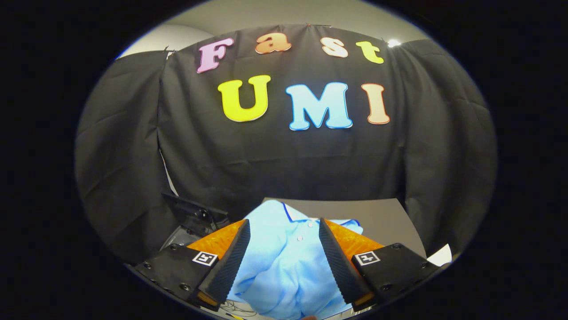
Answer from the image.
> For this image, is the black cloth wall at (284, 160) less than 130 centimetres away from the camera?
yes
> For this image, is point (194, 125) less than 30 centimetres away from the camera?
no
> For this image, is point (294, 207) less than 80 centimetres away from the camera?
yes
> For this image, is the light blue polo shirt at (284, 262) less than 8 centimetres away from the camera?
no
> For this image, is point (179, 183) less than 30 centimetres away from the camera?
no
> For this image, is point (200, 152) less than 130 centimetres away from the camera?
yes
